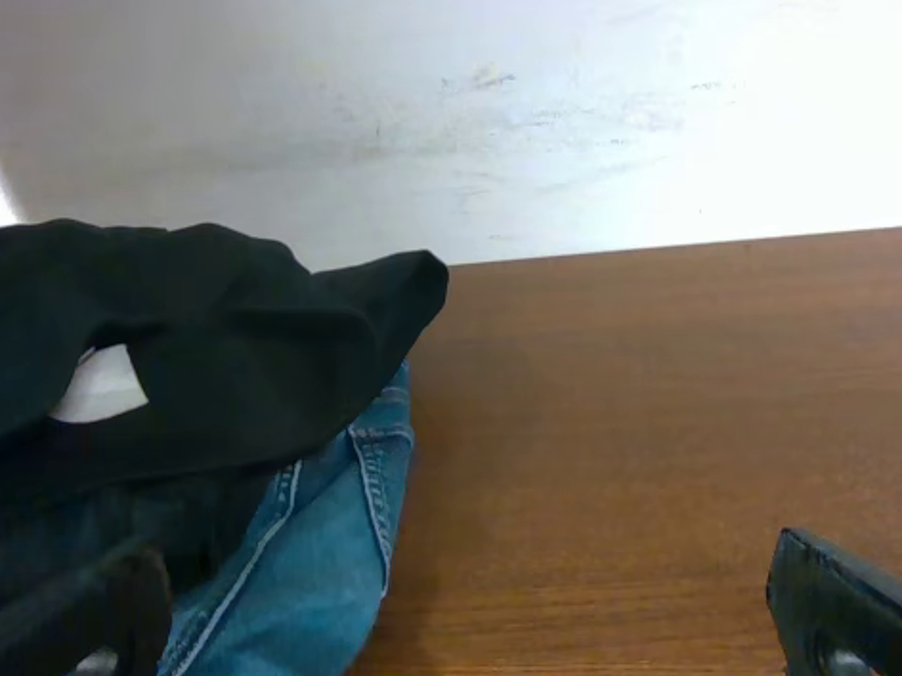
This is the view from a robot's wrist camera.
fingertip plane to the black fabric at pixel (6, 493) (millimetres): 73
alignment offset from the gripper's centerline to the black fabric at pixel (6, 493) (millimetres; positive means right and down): -137, 47
